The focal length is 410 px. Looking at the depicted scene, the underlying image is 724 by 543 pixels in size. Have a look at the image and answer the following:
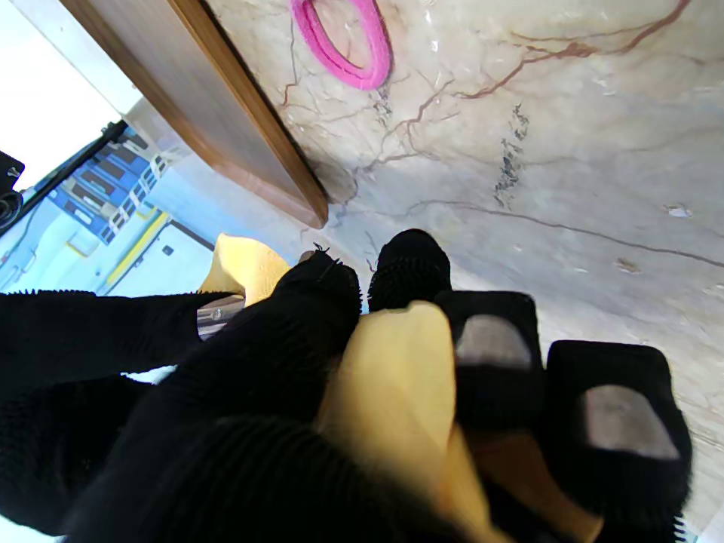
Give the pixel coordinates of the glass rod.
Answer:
(218, 311)

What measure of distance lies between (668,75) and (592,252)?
0.067 metres

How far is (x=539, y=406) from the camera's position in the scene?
76mm

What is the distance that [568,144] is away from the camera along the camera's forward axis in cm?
10.7

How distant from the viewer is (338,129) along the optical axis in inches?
7.81

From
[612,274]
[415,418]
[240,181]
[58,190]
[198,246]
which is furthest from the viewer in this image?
[58,190]

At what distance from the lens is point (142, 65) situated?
13.37 inches

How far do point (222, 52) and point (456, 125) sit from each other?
130 mm

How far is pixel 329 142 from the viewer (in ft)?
0.710

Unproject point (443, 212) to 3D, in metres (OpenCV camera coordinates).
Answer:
(0.038, -0.027, 0.187)

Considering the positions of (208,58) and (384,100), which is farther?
(208,58)

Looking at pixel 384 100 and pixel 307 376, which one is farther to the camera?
pixel 384 100

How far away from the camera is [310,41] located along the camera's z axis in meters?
0.146

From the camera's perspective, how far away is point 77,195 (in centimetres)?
92.6

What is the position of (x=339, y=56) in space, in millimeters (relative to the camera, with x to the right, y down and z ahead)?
(-7, -76, 149)

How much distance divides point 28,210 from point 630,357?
1.165m

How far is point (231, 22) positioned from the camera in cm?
19.2

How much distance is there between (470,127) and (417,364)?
8.8 centimetres
